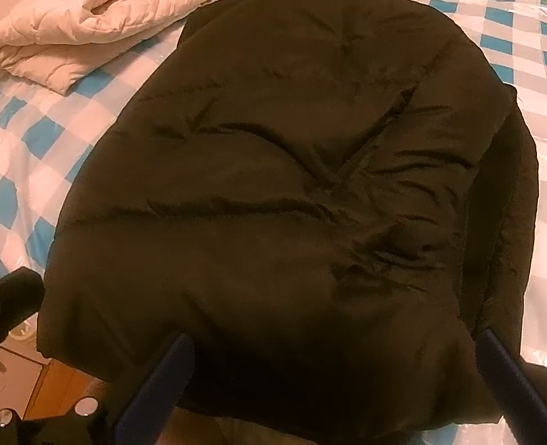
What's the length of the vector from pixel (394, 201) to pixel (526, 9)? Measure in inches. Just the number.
26.8

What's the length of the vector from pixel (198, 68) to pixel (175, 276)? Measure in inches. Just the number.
5.9

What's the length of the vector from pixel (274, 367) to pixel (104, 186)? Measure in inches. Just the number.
5.2

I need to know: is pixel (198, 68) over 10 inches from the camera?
no

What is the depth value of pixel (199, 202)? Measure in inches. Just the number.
5.6

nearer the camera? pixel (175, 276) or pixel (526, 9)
pixel (175, 276)

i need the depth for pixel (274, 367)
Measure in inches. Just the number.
4.4

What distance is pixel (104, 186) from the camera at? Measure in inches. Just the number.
6.9

